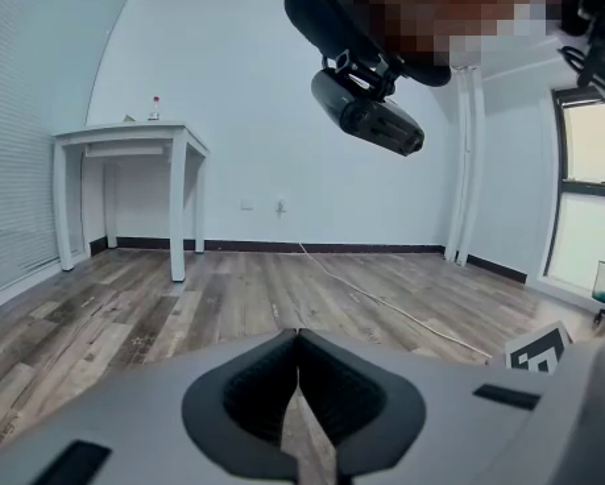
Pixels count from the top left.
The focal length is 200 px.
shallower of the spot at pixel [218, 297] and the spot at pixel [442, 353]: spot at pixel [442, 353]
shallower of the spot at pixel [285, 165] and the white table located at [128, 140]: white table located at [128, 140]
shallower of the spot at pixel [473, 179] and the spot at pixel [237, 95]: spot at pixel [237, 95]
measured depth of the spot at pixel [186, 199] (feet): 4.2
the spot at pixel [252, 210] observed depth (feet): 4.7
3D distance between the spot at pixel [186, 199] and the white table located at [128, 140] (feet): 2.1
the spot at pixel [442, 353] ↔ the spot at pixel [237, 95] distance (feet): 6.0
